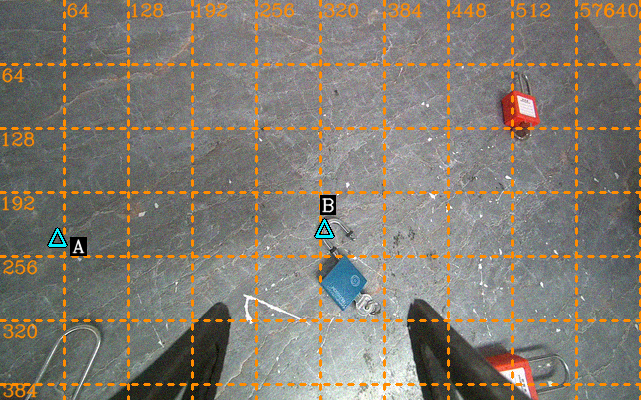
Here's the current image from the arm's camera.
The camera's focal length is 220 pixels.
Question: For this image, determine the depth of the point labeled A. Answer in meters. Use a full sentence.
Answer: The camera sees the point labeled A at a depth of 0.205 meters.

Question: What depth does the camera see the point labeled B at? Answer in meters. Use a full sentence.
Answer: The depth of the point labeled B is 0.243 meters.

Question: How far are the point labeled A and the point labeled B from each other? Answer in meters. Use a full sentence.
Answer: Going straight from the point labeled A to the point labeled B covers 0.247 meters.

